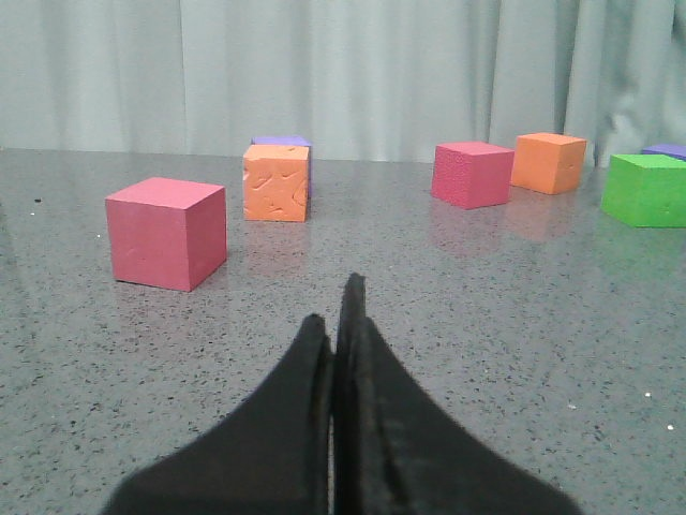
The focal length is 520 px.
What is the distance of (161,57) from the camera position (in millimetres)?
732

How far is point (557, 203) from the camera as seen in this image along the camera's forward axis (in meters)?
0.595

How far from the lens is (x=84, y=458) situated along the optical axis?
0.219 meters

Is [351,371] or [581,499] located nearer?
[351,371]

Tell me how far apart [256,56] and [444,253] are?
1.443 ft

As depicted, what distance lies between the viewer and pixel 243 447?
6.7cm

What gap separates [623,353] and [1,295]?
390 millimetres

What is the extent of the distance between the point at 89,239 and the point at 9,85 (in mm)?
452

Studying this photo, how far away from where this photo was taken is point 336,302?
354 mm

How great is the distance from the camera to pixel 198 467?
62mm

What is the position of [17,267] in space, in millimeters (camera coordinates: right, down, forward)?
(-240, 25, 390)

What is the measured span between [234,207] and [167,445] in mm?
338

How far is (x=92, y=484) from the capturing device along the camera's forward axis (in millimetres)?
207

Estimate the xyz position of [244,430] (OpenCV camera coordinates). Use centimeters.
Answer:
(-1.4, 2.7, 7.2)

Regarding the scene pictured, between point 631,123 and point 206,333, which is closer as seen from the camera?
point 206,333

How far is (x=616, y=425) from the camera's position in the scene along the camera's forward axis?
24.9cm

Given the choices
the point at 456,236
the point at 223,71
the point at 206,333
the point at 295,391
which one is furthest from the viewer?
the point at 223,71

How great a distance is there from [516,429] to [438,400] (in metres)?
0.040

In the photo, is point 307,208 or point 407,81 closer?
point 307,208

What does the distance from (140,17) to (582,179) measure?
24.80 inches

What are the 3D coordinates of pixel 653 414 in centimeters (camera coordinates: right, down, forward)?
(15.0, 8.8, 25.7)

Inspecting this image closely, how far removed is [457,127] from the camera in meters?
0.765

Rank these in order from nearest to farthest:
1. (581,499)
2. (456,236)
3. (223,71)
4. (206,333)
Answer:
(581,499) < (206,333) < (456,236) < (223,71)
